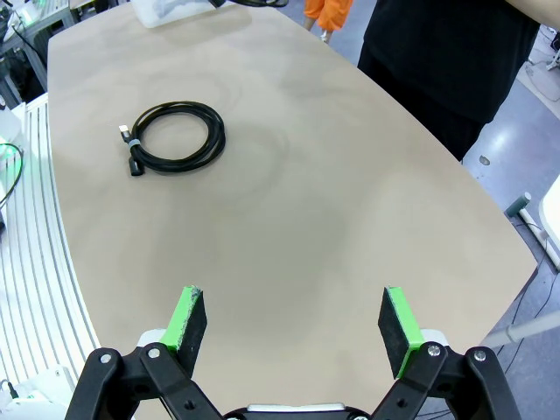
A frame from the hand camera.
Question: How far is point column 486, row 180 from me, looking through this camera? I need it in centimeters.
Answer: 159.9

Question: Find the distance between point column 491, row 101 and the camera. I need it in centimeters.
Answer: 51.1

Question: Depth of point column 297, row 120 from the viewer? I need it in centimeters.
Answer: 49.8

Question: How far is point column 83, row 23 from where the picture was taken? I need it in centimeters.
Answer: 70.1

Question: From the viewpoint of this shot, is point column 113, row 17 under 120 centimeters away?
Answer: yes

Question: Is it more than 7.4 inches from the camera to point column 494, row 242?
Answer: yes

